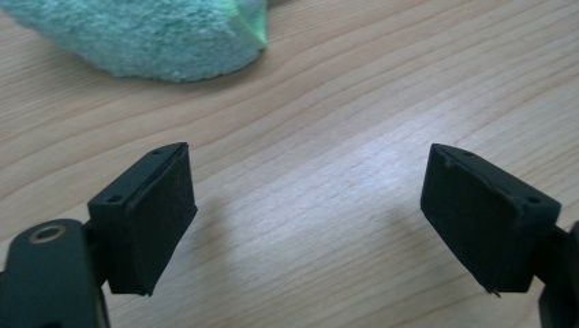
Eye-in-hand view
the point at x=250, y=181 observed depth (centimetres):
11.8
the point at x=488, y=202 compared to the point at x=79, y=149, nearer:
point at x=488, y=202
the point at x=212, y=279 compared to the point at x=418, y=74, nearer:
point at x=212, y=279
the point at x=284, y=138 depth (from camera) (centimetres):
12.5
